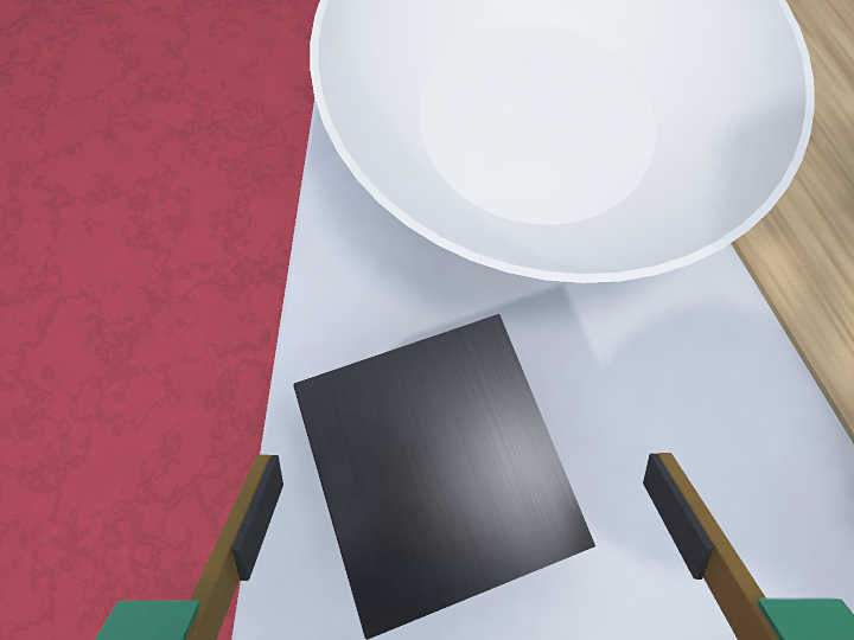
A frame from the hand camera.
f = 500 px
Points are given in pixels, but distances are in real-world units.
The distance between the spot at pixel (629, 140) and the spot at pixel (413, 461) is 16 cm.
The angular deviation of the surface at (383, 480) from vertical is 90 deg.
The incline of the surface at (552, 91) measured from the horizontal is 0 deg.
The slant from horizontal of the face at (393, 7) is 44 deg.
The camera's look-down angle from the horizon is 73 deg.
